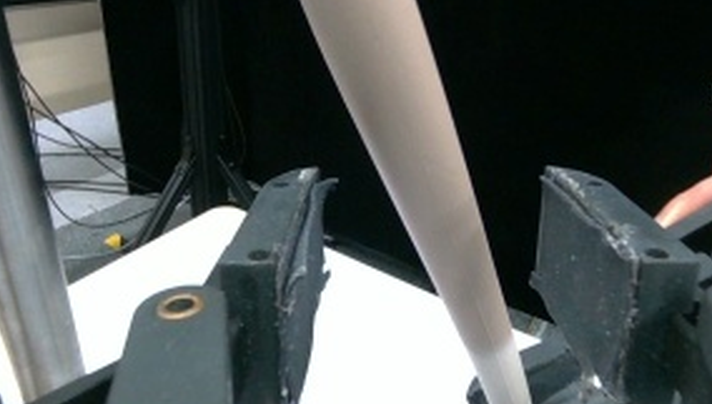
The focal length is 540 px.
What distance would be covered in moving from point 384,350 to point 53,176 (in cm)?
175.8

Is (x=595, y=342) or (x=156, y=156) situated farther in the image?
(x=156, y=156)

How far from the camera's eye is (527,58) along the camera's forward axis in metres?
1.033

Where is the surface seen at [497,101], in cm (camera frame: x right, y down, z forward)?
(29.4, -20.8, 110.0)

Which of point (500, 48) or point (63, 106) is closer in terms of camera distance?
point (500, 48)

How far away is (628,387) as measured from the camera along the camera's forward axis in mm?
79

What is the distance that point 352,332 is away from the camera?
47.9 centimetres

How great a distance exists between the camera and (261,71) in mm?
1385

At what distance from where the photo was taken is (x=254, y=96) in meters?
1.436

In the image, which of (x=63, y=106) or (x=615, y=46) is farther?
(x=63, y=106)

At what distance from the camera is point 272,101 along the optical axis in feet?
4.615

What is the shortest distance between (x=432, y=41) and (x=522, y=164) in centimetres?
32.2

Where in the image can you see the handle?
(409,144)

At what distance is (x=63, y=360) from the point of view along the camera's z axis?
16.0 centimetres

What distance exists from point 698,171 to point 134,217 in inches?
59.23

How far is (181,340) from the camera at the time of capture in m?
0.062

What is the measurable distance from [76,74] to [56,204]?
431 millimetres

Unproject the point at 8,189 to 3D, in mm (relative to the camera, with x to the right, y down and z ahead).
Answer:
(-81, -3, 131)
